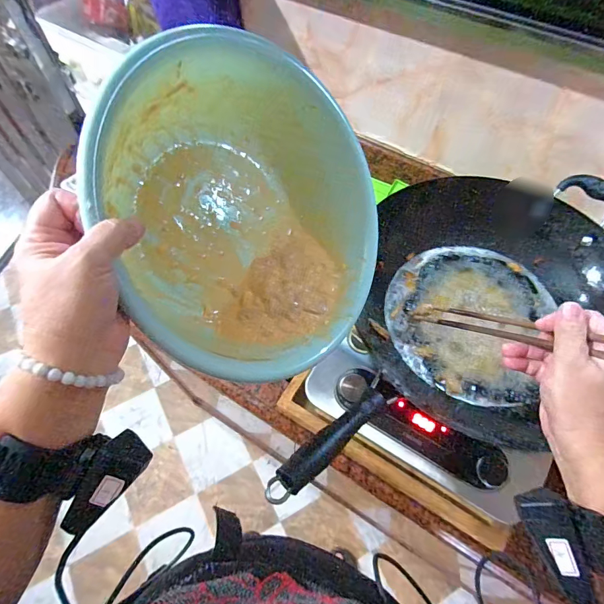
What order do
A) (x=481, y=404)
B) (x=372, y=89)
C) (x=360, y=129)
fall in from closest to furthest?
(x=481, y=404)
(x=372, y=89)
(x=360, y=129)

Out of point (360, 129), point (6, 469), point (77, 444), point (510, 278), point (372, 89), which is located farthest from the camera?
point (360, 129)

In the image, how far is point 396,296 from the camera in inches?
23.76

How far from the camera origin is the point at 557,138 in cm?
67.1

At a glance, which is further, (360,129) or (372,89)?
(360,129)

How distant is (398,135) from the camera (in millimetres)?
816

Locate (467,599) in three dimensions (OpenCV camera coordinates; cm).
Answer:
(52.4, 94.2, 116.2)

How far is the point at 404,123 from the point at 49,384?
78.8 centimetres

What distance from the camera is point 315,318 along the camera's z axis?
42.1 centimetres

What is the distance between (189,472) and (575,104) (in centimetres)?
145.3

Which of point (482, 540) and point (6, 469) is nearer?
point (6, 469)

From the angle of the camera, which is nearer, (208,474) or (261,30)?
(261,30)

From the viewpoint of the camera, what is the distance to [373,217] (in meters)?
0.445

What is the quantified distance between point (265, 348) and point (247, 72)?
268mm

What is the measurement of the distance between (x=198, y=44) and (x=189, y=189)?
4.94 inches

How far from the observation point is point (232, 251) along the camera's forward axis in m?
0.429

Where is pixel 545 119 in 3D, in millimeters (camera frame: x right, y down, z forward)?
(410, -307, 656)

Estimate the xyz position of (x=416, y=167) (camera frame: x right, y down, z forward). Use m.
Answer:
(0.256, -0.299, 0.860)

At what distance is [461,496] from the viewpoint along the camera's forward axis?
52.8 cm

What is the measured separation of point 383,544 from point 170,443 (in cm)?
83.3

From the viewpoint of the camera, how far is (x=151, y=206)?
0.360 m

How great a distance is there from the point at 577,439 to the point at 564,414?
0.020m

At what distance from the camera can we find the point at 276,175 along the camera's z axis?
1.518 ft
